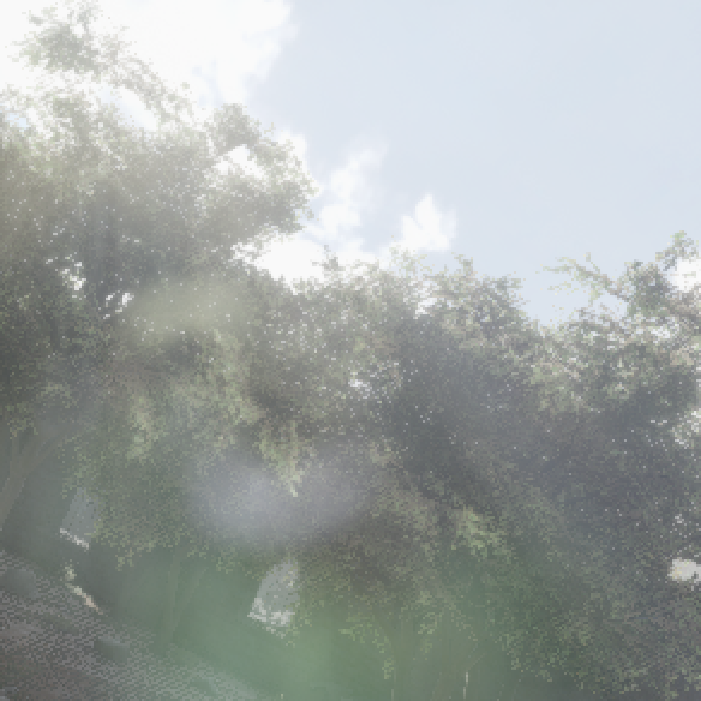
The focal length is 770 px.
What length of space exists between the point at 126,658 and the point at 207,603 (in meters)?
9.03

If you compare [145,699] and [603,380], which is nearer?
[603,380]

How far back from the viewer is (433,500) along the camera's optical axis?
13.4m

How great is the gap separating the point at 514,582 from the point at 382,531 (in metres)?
3.03

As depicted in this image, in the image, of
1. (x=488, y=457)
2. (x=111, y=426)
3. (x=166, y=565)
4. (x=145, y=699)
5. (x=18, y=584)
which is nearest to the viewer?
(x=111, y=426)

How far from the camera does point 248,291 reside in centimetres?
1363

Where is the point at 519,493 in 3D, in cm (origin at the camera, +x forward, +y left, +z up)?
(1490, -301, -273)

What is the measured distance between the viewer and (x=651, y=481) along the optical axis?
663 inches

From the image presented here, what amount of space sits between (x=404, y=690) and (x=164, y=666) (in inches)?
304

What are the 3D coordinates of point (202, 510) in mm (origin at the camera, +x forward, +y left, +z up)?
(18699, 3787, -4058)

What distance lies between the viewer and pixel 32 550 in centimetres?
2797

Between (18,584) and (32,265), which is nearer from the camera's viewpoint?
(32,265)

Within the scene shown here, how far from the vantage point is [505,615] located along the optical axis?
1364 cm

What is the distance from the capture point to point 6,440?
15620 mm

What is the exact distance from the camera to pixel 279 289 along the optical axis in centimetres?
1403

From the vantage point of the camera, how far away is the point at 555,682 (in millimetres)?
25422

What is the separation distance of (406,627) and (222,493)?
6328 mm

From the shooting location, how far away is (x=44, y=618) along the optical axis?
17847mm

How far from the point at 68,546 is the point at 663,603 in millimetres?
21905

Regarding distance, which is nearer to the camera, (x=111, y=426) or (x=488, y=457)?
(x=111, y=426)

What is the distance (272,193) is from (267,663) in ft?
56.7

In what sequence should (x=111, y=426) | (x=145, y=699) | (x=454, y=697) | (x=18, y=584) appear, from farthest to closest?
(x=454, y=697) → (x=18, y=584) → (x=145, y=699) → (x=111, y=426)

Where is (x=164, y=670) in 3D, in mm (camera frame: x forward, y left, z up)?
(19545, 5036, -8624)
